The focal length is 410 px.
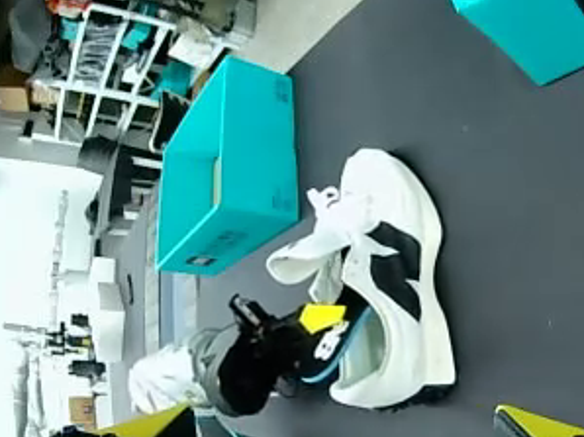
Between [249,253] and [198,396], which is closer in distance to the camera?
[198,396]

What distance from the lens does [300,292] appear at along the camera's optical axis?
0.625m

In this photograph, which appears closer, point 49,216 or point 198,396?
point 198,396

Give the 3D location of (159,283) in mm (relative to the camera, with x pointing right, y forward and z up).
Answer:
(-477, 1409, -220)

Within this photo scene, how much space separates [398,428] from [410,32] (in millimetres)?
507

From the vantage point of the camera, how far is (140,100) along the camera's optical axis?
4082mm

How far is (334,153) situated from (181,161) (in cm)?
50.3

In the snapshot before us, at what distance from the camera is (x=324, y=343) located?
389 mm

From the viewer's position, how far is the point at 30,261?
3777mm

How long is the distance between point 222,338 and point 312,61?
507mm

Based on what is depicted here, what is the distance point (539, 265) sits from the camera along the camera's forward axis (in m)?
0.313

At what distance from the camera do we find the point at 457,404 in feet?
1.173

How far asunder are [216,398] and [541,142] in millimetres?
404

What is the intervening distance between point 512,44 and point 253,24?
3347 mm

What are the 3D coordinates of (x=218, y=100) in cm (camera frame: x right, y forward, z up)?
(-15.4, 81.5, 24.2)

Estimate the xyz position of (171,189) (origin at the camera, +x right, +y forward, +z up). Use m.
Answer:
(-0.285, 0.944, 0.073)

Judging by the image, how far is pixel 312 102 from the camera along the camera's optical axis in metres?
0.684

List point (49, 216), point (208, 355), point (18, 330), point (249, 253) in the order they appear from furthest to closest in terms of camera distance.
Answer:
point (49, 216) > point (18, 330) > point (249, 253) > point (208, 355)

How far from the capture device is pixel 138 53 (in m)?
3.469

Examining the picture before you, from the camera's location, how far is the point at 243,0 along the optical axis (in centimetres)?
328.8

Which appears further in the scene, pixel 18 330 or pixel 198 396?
pixel 18 330

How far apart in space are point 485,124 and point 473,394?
0.277 m

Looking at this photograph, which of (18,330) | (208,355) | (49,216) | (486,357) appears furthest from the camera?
(49,216)
